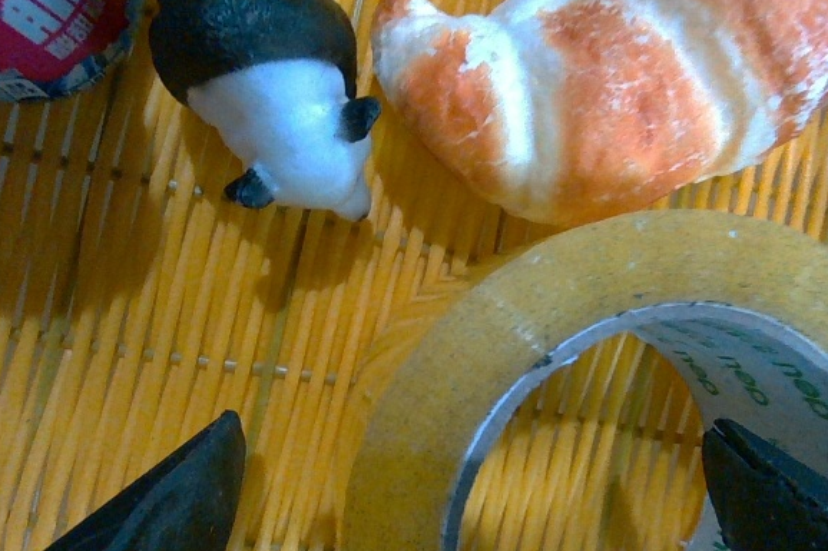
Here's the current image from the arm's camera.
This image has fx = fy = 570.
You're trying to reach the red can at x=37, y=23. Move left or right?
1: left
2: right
1
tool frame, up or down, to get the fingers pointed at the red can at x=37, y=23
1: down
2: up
2
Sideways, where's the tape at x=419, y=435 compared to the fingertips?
8 millimeters left.
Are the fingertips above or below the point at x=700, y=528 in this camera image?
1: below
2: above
2
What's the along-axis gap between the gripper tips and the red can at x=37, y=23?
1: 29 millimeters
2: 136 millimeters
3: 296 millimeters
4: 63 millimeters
1
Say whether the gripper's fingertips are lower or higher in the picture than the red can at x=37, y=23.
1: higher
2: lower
2
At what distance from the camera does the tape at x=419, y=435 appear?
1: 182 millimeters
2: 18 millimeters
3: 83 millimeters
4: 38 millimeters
3
